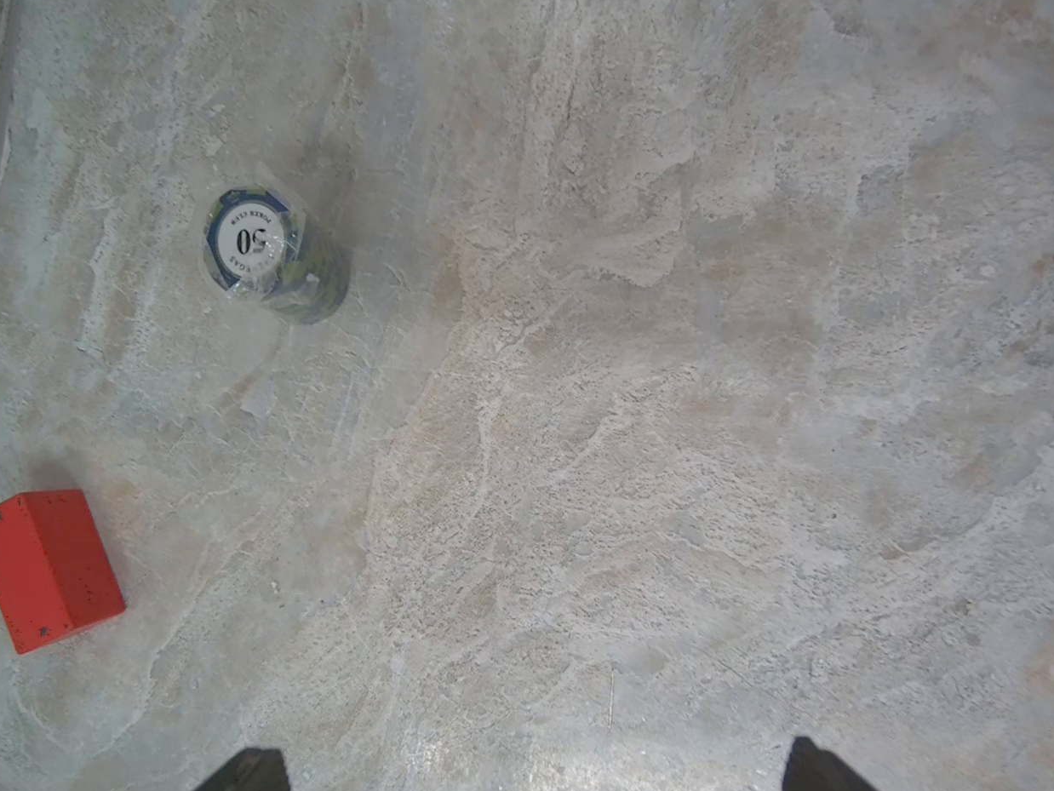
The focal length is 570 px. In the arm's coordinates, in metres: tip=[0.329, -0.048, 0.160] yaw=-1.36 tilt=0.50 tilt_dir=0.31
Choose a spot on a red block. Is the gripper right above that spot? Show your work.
Red block: at (35, 535)
Where the gripper would land: (558, 578)
Gap right in the picture ≈ -0.213 m
Gap up in the picture ≈ 0.021 m
Picture right, in the arm's axes = (cos(yaw), sin(yaw)) = (cos(-1.36), sin(-1.36)) = (0.209, -0.978)
Picture up, in the arm's axes = (-sin(yaw), cos(yaw)) = (0.978, 0.209)
Move = gap right × picture right + gap up × picture up = -0.213 × (0.209, -0.978) + 0.021 × (0.978, 0.209) = (-0.024, 0.213) m
Goal = tip + move = (0.329, -0.048) + (-0.024, 0.213) = (0.305, 0.165) m
Distance to move = √((-0.024)² + 0.213²) = 0.214 m
Lined up (within 0.02 m)? 0.214 ≥ 0.02, so no
